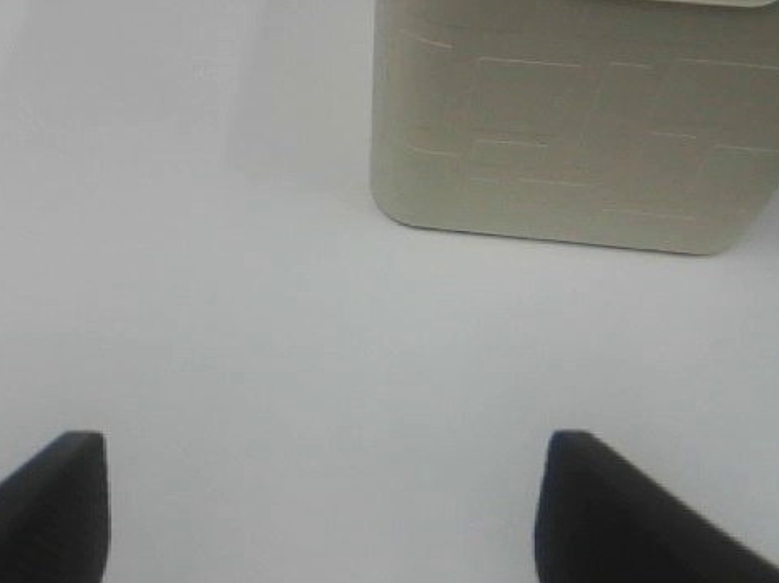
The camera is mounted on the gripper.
1. sideways + vertical offset from gripper axis to the beige bin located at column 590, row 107
A) left: 5.0 inches; up: 0.3 inches
B) right: 5.0 inches; up: 0.3 inches
B)
2. How far forward of the tool tip is the beige bin, along the tool axis?
A) 16.8 inches
B) 11.0 inches
B)
